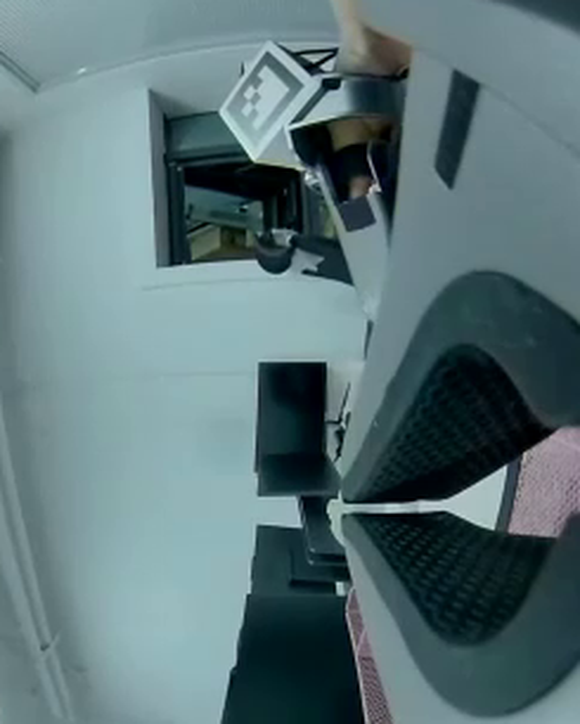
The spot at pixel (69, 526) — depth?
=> 1.93 m
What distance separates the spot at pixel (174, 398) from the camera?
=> 1.99 m
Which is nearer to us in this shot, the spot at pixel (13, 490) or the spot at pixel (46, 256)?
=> the spot at pixel (13, 490)
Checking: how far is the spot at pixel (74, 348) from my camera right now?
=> 1.99 m
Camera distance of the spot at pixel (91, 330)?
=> 1.99 m
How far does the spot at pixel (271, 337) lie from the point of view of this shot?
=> 2.00 m
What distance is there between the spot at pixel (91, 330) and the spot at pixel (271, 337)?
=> 1.05 m
